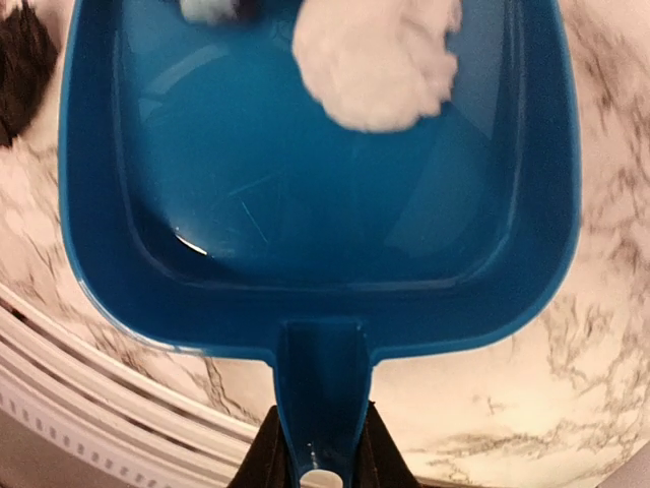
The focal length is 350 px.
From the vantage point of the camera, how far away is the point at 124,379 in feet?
0.434

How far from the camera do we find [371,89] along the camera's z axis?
0.092 m

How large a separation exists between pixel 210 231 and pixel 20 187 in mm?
79

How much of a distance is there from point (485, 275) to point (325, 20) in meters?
0.089

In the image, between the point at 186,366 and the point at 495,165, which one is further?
the point at 186,366

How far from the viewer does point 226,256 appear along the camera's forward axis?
0.339 feet

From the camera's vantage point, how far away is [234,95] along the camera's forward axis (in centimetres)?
9.1

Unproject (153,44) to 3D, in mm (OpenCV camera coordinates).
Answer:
(-48, -58, 85)

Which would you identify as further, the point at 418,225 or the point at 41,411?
the point at 41,411

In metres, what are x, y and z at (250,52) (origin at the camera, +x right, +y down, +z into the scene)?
(-0.019, -0.053, 0.087)

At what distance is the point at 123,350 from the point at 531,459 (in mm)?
253

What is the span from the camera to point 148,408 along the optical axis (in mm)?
140

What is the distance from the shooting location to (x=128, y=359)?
126 millimetres

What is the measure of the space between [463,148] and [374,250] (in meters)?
0.042

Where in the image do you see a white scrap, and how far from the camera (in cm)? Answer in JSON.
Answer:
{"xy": [376, 52], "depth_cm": 8.8}

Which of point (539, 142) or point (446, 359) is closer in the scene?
point (539, 142)

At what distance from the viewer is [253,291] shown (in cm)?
10.4

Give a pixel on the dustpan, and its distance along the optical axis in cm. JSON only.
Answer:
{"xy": [316, 173], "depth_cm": 9.8}

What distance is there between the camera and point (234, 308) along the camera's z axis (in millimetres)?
93
